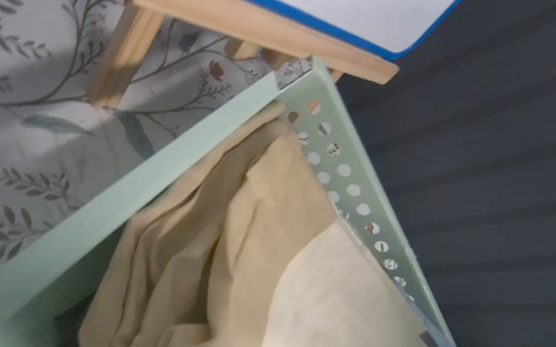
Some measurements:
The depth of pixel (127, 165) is 8.1 in.
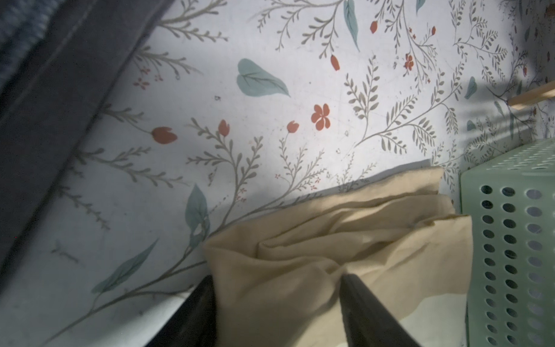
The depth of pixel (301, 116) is 4.9 in.
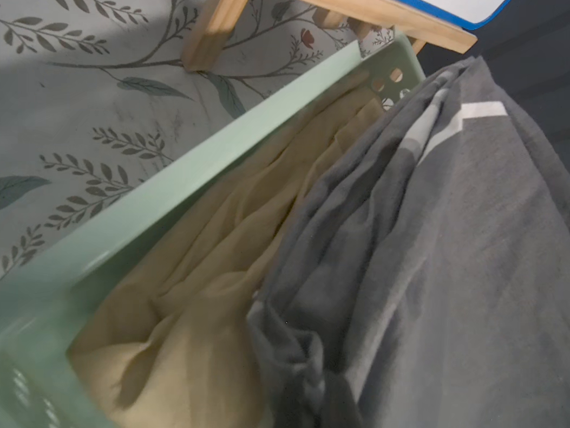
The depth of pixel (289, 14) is 10.9 in.
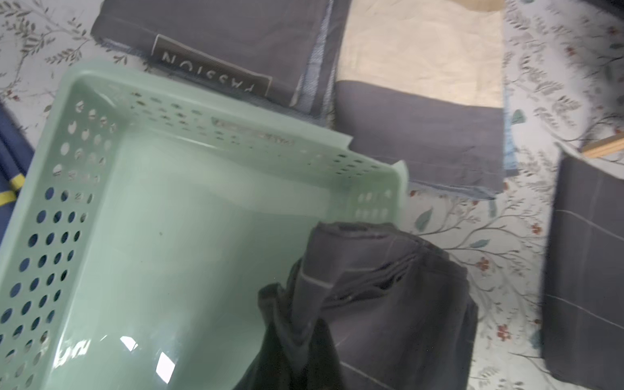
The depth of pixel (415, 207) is 12.5 in.
